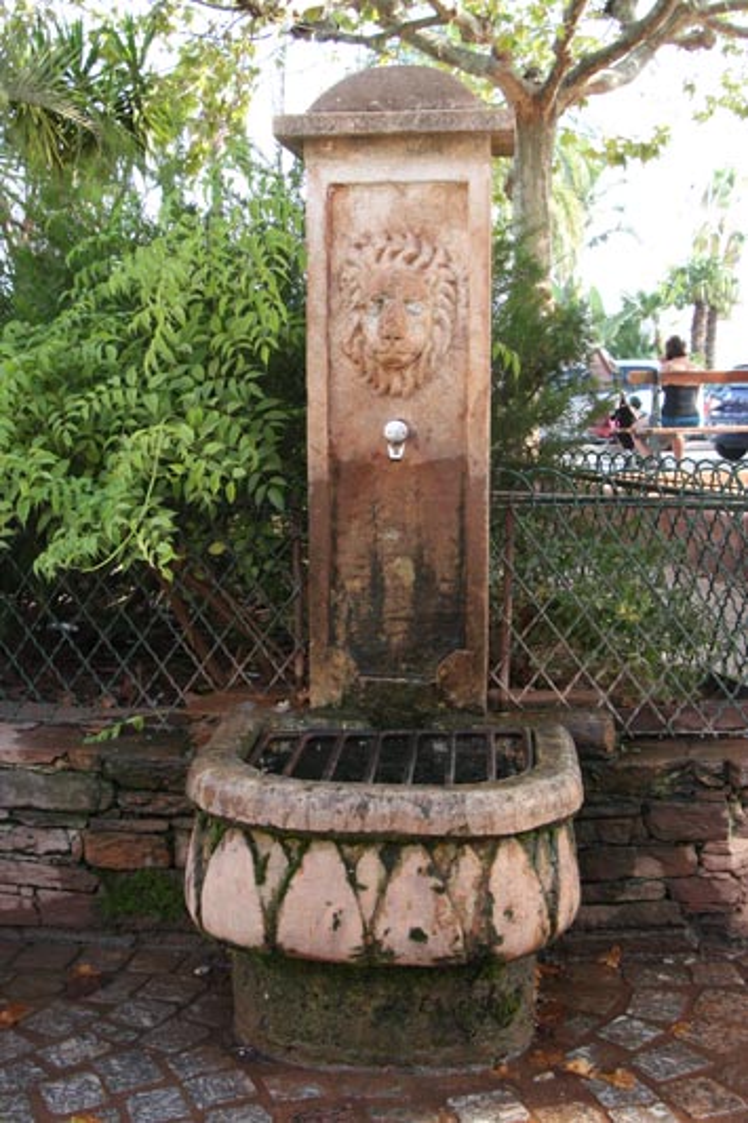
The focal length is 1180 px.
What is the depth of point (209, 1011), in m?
3.22
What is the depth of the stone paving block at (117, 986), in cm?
333.0
